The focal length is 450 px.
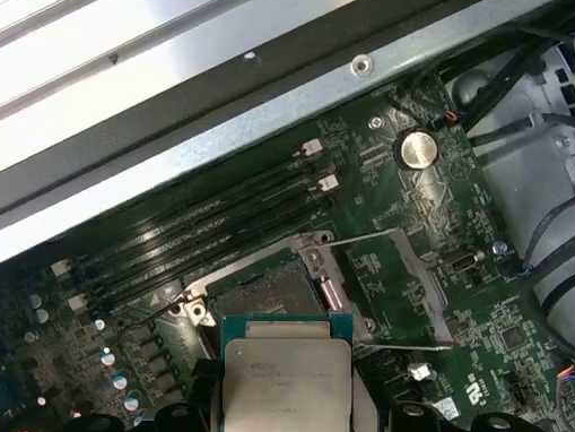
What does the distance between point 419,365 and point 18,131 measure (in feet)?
0.898

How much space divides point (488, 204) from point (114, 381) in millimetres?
234

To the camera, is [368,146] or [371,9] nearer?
[371,9]

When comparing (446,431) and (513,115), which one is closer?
(446,431)

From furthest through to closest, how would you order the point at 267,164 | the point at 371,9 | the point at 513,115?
1. the point at 513,115
2. the point at 267,164
3. the point at 371,9

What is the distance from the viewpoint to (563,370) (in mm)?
268

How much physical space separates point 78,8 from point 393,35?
231 mm

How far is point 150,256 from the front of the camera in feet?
0.817

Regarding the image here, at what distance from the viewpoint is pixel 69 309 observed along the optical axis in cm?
25.0

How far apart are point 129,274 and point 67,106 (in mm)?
113

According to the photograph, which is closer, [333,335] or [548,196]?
[333,335]

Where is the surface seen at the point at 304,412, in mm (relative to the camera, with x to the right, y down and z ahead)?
(5, 63, 146)

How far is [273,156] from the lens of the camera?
0.249 metres

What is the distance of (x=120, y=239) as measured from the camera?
0.247 meters

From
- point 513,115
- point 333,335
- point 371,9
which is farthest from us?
point 513,115

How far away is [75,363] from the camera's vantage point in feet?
0.828

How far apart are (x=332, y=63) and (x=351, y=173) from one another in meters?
0.156

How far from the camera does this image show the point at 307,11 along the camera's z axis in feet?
0.891

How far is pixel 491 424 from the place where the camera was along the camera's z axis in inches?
4.11

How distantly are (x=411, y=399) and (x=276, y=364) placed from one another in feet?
0.491

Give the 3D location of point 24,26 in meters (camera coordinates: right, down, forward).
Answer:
(-0.157, -0.113, 0.254)

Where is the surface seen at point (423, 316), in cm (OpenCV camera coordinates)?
(7.8, 5.8, 26.4)

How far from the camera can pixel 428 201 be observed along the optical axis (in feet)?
0.849
